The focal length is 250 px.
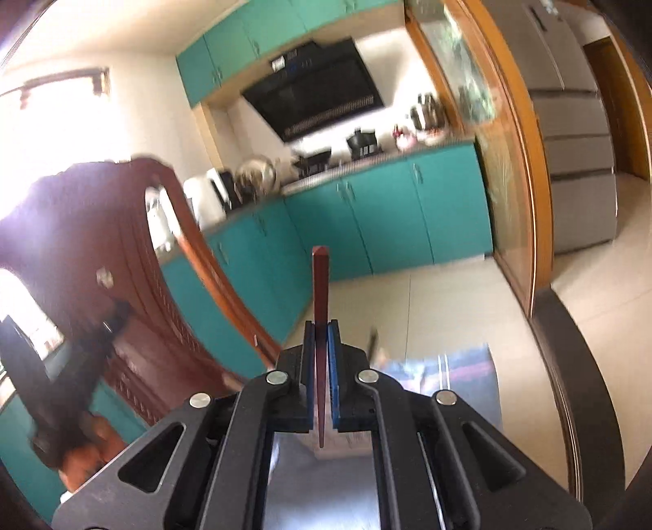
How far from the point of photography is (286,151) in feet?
6.44

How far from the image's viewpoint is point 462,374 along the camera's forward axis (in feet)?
1.21

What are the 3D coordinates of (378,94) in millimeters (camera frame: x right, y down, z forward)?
(405, -1242, 1494)

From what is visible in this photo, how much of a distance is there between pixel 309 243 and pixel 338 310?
1.702 ft

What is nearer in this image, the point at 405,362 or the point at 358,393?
the point at 358,393

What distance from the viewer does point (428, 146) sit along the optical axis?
1.23 meters

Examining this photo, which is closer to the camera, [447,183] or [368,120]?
[447,183]

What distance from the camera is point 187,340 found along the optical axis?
1.124 feet

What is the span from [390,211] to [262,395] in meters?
1.53

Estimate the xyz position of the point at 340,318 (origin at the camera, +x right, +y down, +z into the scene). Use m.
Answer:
(0.109, 0.323, 1.499)

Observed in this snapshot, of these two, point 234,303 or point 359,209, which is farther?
point 359,209

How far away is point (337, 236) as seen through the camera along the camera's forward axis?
1.68 metres

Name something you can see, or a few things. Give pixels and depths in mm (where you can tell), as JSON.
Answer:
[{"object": "teal cabinets", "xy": [387, 211], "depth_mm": 1493}, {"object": "blue tablecloth", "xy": [468, 366], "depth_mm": 377}, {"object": "reddish-brown chopstick", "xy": [320, 285]}]

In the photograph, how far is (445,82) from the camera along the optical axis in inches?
48.73

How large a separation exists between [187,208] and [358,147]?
1.45 meters

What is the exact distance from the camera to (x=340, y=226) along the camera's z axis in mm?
1639

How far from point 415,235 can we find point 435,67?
4.202 ft

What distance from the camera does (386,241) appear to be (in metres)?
1.59
